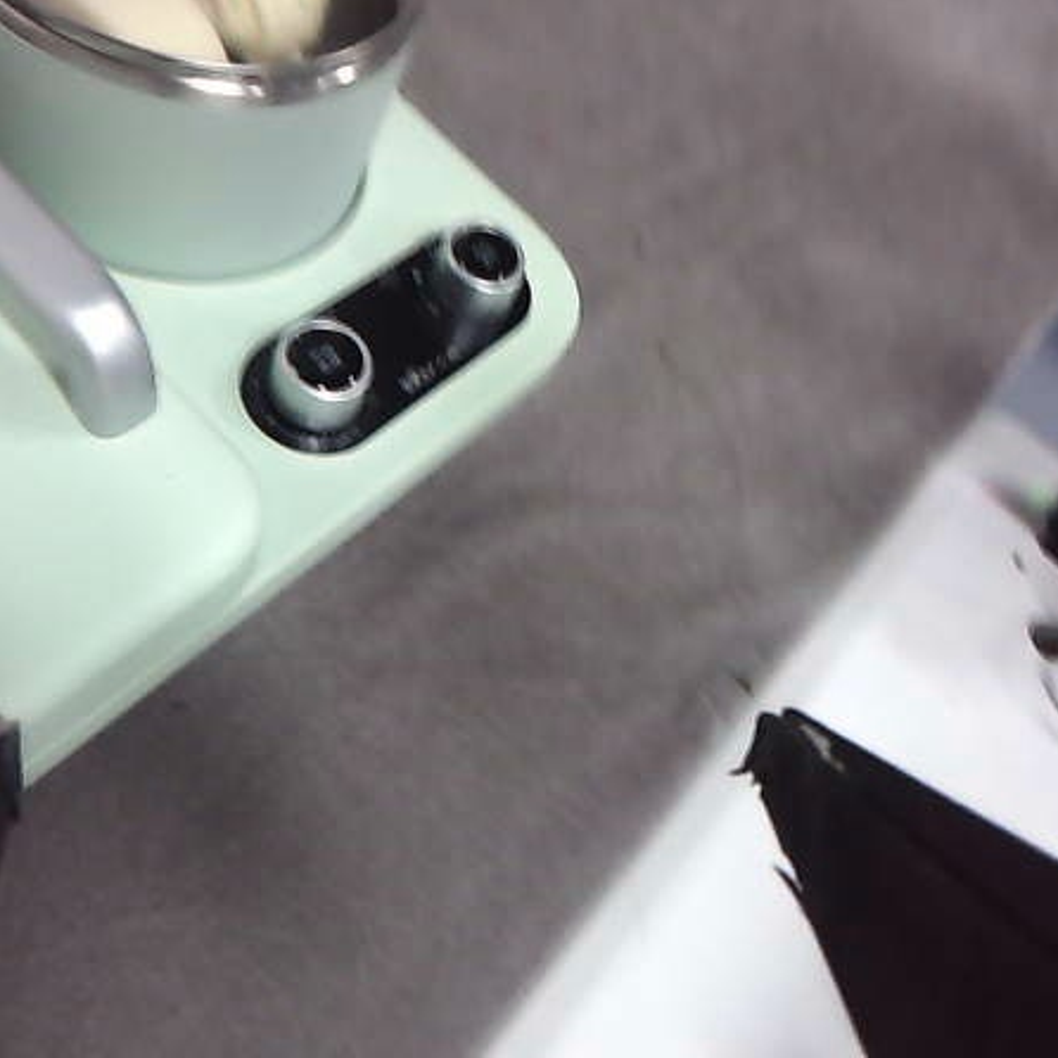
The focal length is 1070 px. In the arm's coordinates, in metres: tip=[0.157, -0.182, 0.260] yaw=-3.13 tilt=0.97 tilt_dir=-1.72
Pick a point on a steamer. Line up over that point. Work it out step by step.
Steamer: pixel (188, 157)
Spot straight below the gripper: (214, 1038)
Error right in the picture ≈ -0.038 m
Error up in the picture ≈ 0.222 m
Picture right, in the arm's axes = (cos(yaw), sin(yaw)) = (cos(-3.13), sin(-3.13)) = (-1.000, -0.012)
Picture up, in the arm's axes = (-sin(yaw), cos(yaw)) = (0.012, -1.000)
Move = error right × picture right + error up × picture up = -0.038 × (-1.000, -0.012) + 0.222 × (0.012, -1.000) = (0.041, -0.222) m
Target = tip + move = (0.157, -0.182) + (0.041, -0.222) = (0.198, -0.404) m
Distance to move = √(0.041² + (-0.222)²) = 0.226 m
Lined up before moving (within 0.02 m)? 0.226 ≥ 0.02, so no
